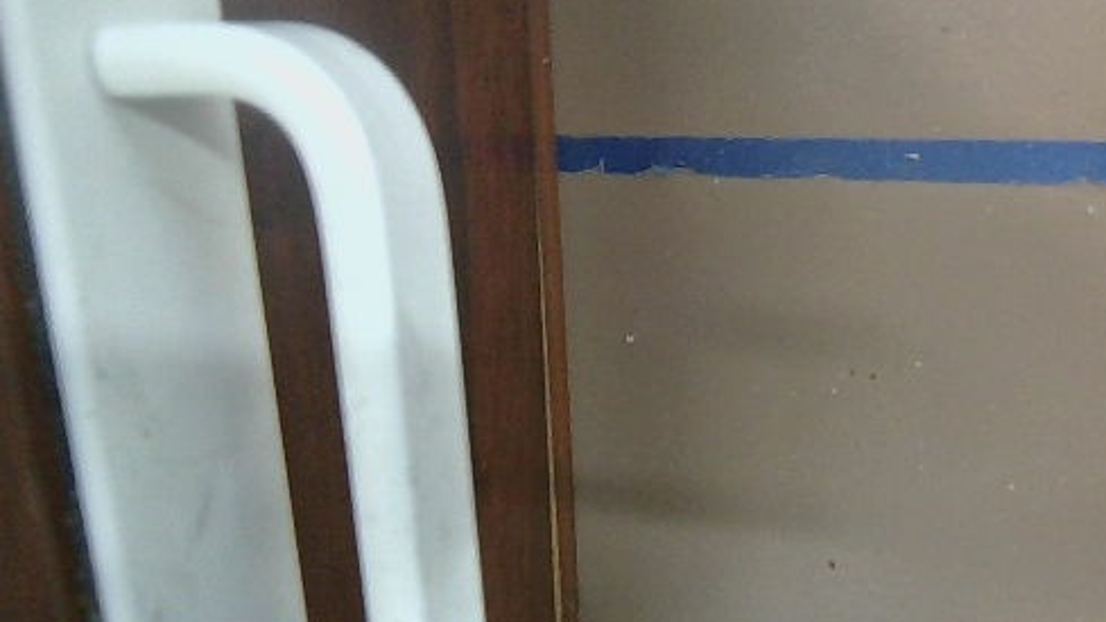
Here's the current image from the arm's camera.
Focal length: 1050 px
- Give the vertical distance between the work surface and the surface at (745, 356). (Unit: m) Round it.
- About 0.00 m.
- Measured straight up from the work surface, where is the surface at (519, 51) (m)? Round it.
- About 0.02 m.
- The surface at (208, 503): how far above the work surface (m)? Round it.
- About 0.15 m.
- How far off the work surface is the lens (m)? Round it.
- About 0.25 m.
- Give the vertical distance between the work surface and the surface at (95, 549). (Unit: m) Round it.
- About 0.16 m.
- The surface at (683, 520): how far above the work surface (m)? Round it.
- About 0.00 m.
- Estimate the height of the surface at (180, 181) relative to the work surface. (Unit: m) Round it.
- About 0.15 m.
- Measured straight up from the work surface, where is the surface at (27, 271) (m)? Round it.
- About 0.16 m.
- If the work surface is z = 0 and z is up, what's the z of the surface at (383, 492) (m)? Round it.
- About 0.16 m.
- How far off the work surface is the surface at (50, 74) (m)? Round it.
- About 0.16 m.
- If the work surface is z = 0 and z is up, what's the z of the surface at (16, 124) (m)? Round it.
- About 0.16 m.
